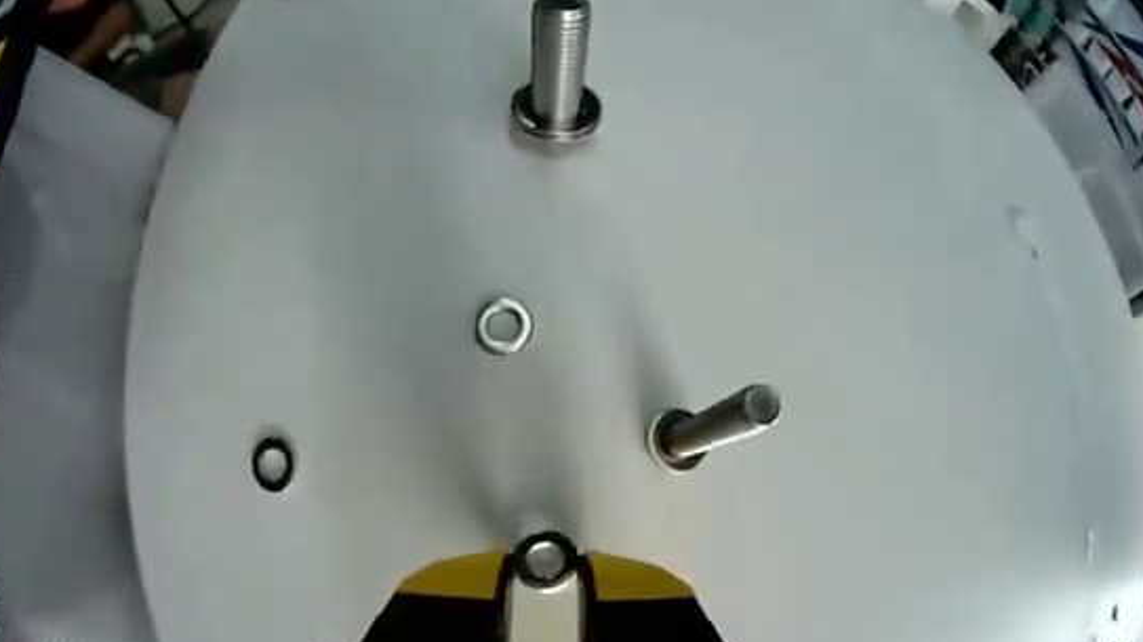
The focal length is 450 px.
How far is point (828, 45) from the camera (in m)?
0.21
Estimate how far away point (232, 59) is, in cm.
20.9
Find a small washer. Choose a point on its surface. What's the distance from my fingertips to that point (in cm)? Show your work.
Where the fingertips would meet: pixel (540, 564), depth ≈ 12.5 cm
Small washer: pixel (502, 314), depth ≈ 14.6 cm
Forward = object depth - fingertip depth = 14.6 - 12.5 = 2.1 cm
Right of the fingertips ≈ -1.2 cm
Down from the fingertips ≈ -7.7 cm
Total distance = √(forward² + right² + down²) = √(2.1² + (-1.2)² + (-7.7)²) = 8.1 cm
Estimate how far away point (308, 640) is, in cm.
11.5
